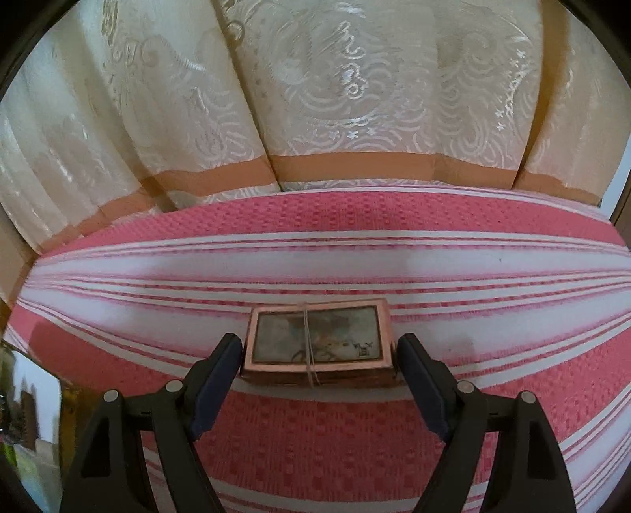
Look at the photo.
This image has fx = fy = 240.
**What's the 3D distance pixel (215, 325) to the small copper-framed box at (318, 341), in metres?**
About 0.086 m apart.

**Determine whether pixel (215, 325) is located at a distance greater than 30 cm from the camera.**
Nope.

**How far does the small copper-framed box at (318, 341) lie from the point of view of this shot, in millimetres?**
105 mm, roughly.

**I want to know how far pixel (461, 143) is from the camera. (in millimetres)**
Roughly 202 mm from the viewpoint.

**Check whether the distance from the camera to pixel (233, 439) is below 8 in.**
Yep.

